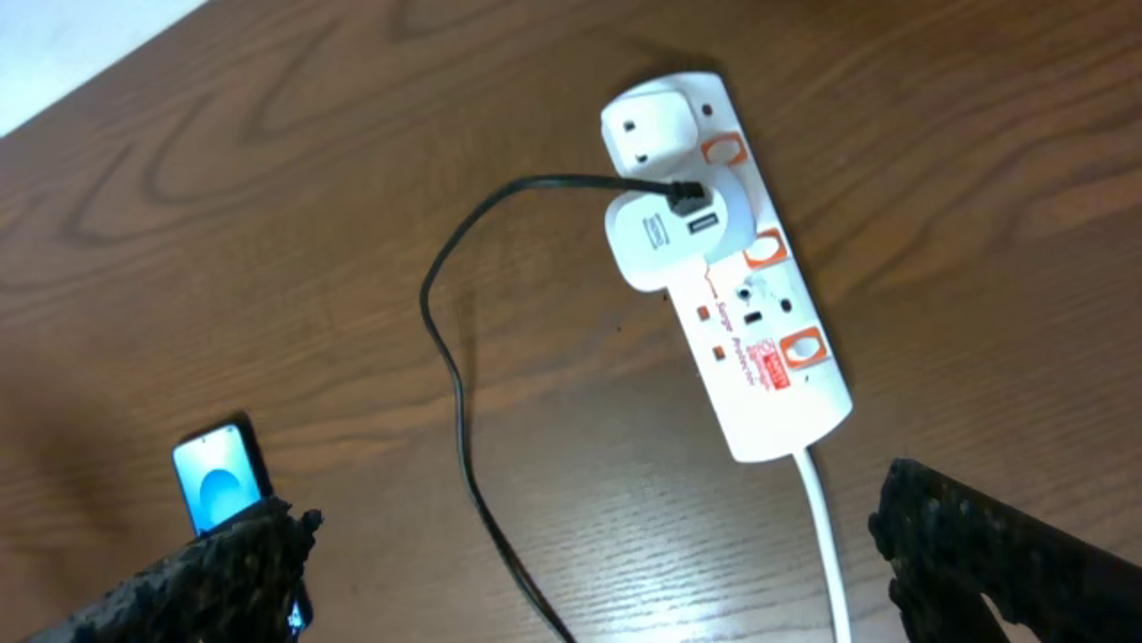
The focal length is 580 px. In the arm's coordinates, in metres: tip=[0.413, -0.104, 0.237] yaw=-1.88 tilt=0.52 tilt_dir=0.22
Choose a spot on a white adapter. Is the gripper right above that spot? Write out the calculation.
White adapter: pixel (711, 252)
Spot straight below the gripper: (687, 387)
Offset right in the image ≈ 0.016 m
Offset up in the image ≈ 0.069 m
Image right, in the arm's axes = (cos(yaw), sin(yaw)) = (cos(-1.88), sin(-1.88)) = (-0.304, -0.953)
Image up, in the arm's axes = (-sin(yaw), cos(yaw)) = (0.953, -0.304)
Move = offset right * image right + offset up * image up = 0.016 * (-0.304, -0.953) + 0.069 * (0.953, -0.304) = (0.061, -0.036) m
New position = tip + move = (0.413, -0.104) + (0.061, -0.036) = (0.474, -0.140) m
Distance to move = sqrt(0.061^2 + (-0.036)^2) = 0.071 m
Lined up (within 0.02 m)? 0.071 >= 0.02, so no
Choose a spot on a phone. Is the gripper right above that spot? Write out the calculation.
Phone: pixel (220, 467)
Spot straight below the gripper: (687, 387)
Offset right in the image ≈ -0.337 m
Offset up in the image ≈ -0.070 m
Image right, in the arm's axes = (cos(yaw), sin(yaw)) = (cos(-1.88), sin(-1.88)) = (-0.304, -0.953)
Image up, in the arm's axes = (-sin(yaw), cos(yaw)) = (0.953, -0.304)
Move = offset right * image right + offset up * image up = -0.337 * (-0.304, -0.953) + (-0.070) * (0.953, -0.304) = (0.036, 0.342) m
New position = tip + move = (0.413, -0.104) + (0.036, 0.342) = (0.449, 0.238) m
Distance to move = sqrt(0.036^2 + 0.342^2) = 0.344 m
Lined up (within 0.02 m)? 0.344 >= 0.02, so no
